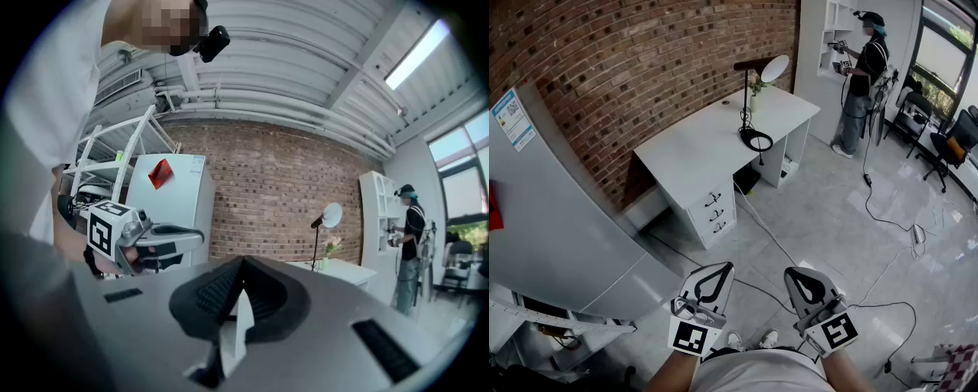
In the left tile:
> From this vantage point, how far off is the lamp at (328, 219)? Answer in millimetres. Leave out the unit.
628
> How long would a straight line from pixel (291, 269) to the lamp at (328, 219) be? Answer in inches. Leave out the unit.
29.3
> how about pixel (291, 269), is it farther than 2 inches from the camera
Yes.
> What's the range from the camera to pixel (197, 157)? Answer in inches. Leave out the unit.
25.6
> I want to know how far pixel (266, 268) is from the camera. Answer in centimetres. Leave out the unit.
7.7
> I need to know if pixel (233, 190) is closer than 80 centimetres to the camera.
No.
